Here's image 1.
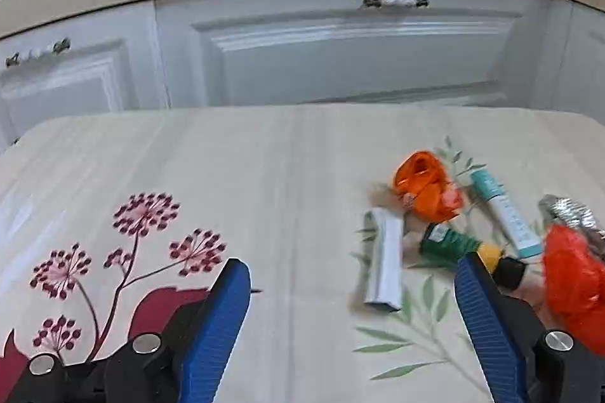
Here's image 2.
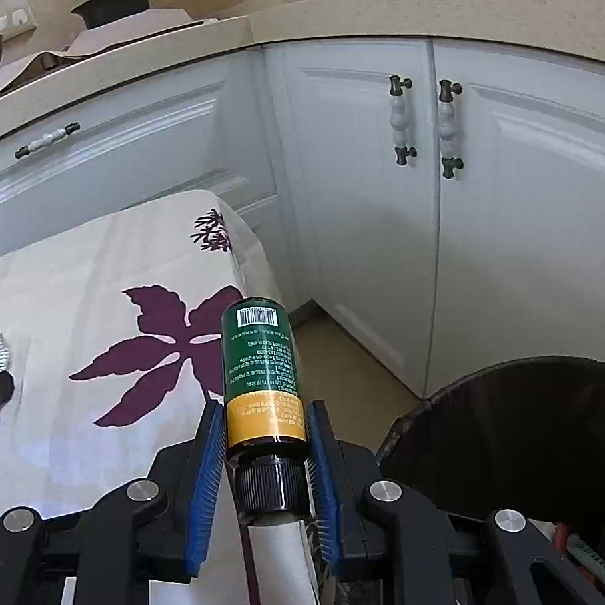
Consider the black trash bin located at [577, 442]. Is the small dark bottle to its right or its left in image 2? Left.
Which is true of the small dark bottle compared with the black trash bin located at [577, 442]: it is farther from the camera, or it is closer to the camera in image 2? Closer.
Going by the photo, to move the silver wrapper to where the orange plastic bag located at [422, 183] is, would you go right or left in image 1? Left.
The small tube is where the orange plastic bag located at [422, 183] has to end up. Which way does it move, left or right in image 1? Right.
